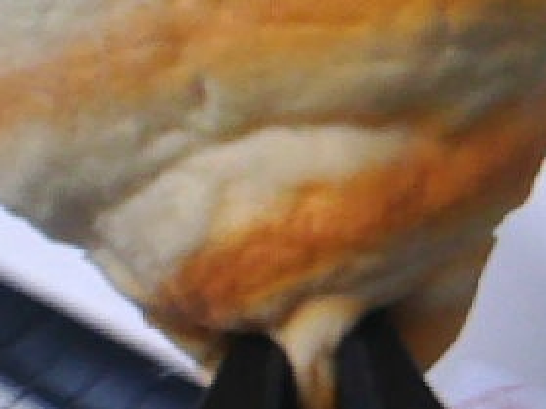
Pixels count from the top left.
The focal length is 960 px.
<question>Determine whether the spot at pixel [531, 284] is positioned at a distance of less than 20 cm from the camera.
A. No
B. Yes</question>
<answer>A</answer>
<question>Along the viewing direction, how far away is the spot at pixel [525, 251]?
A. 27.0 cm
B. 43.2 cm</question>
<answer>A</answer>
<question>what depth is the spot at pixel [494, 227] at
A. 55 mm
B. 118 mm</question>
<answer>B</answer>
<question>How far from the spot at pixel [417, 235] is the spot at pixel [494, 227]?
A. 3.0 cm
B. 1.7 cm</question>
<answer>B</answer>
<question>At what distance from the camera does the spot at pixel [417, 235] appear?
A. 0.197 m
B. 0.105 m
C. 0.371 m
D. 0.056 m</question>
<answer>B</answer>
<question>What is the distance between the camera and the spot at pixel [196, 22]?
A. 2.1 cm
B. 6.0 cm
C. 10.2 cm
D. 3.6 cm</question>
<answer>C</answer>
